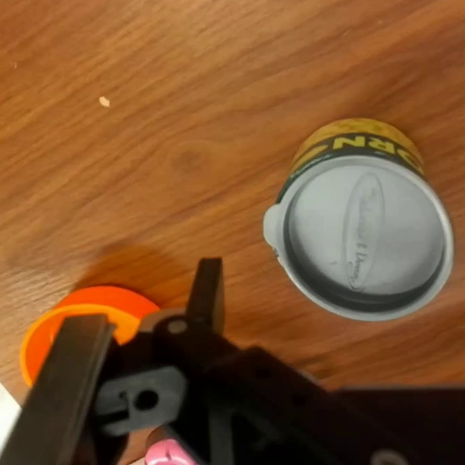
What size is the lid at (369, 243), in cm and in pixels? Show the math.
Real span ≈ 6.2 cm
Endpoints: (309, 170), (420, 305)
Span in pixels = √((420 − 309)² + (305 − 170)²) = 175 px
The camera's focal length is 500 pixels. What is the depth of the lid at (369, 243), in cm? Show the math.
Depth = focal length × real span ÷ span in pixels = 500 × 6.2 ÷ 175 = 17.7 cm
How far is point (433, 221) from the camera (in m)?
0.170
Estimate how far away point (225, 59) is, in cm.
22.5
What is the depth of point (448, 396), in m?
0.094
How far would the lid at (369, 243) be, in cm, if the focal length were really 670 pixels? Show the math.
Depth = focal length × real span ÷ span in pixels = 670 × 6.2 ÷ 175 = 23.7 cm
